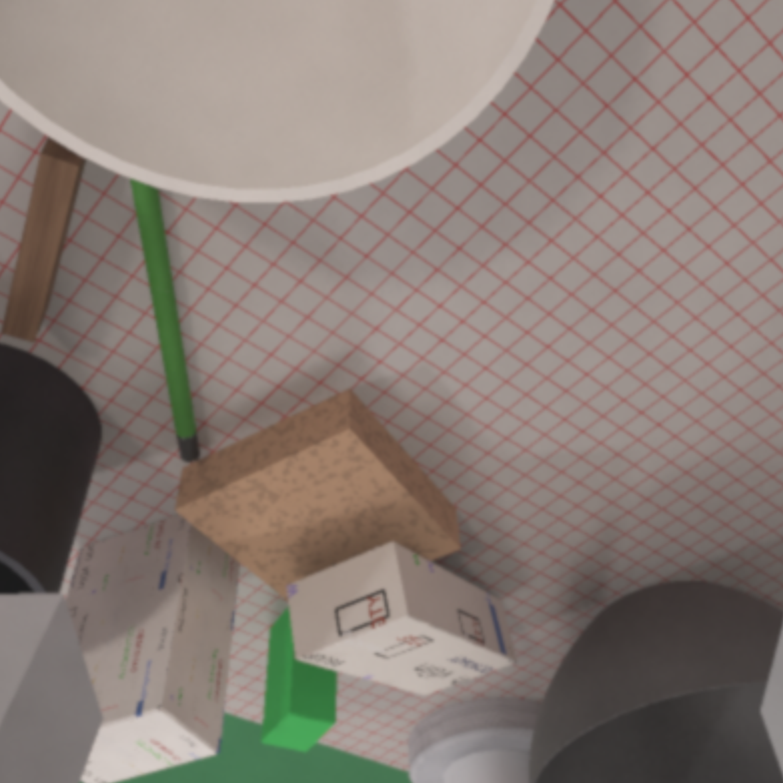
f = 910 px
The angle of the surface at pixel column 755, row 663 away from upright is 7 degrees.
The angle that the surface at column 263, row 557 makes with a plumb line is 90 degrees.
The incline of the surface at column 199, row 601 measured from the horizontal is 90 degrees.
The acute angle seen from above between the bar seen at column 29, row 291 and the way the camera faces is 26 degrees.
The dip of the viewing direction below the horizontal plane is 47 degrees.
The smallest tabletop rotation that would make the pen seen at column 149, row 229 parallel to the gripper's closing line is 85 degrees.
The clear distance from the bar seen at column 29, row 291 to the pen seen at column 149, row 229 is 0.009 m.
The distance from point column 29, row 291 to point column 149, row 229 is 0.039 m.
